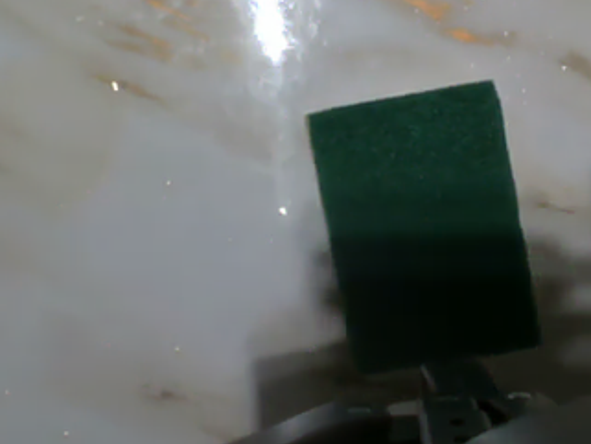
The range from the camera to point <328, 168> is 11.9 inches.
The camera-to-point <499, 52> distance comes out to 12.8 inches.
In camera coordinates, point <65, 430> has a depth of 13.6 inches.
